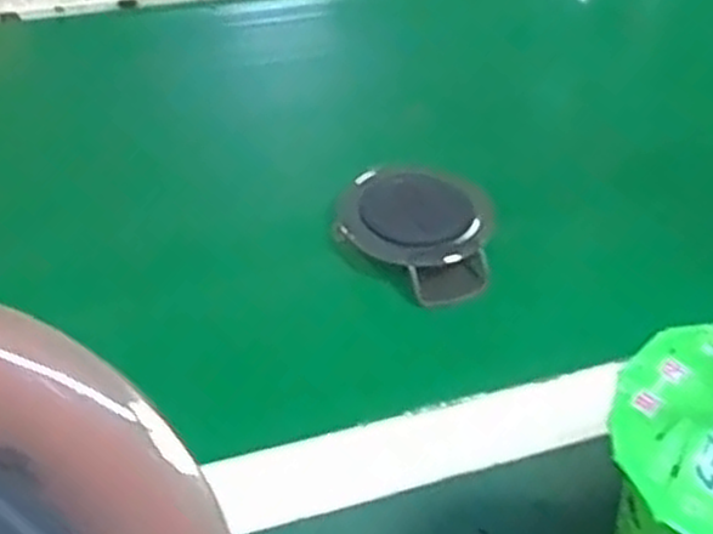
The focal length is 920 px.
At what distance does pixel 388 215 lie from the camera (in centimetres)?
52.5

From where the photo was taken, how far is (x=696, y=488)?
0.290 meters

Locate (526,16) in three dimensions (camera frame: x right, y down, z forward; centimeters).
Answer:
(15.1, -22.3, 79.8)

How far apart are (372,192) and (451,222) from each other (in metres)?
0.053

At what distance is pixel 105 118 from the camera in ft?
2.244

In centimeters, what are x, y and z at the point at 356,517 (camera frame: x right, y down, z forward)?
(0.0, 10.7, 40.5)

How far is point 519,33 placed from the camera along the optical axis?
32.10 inches

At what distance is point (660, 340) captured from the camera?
1.070 feet

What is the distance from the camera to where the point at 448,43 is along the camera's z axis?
0.792m

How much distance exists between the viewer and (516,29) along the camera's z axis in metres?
0.808

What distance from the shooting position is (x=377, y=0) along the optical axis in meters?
0.722

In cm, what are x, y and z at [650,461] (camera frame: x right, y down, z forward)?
(9.3, 6.1, 29.6)

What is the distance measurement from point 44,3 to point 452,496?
462 mm

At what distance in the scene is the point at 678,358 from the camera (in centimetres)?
32.0
